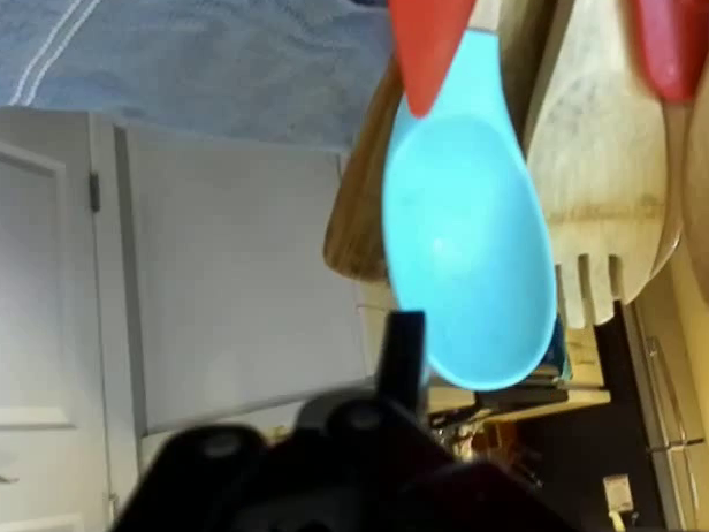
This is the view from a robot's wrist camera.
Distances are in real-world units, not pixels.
The distance separating pixel (597, 403) and pixel (283, 523) is roughly 3.42 meters.
Comparing pixel (121, 316) and pixel (280, 525), the smaller distance from the camera belongs to pixel (280, 525).
The camera sees pixel (597, 403) at a depth of 3.34 meters.
Pixel (59, 332) lies at roughly 2.07 meters from the camera.
The camera sees pixel (124, 381) at a depth of 2.19 meters.
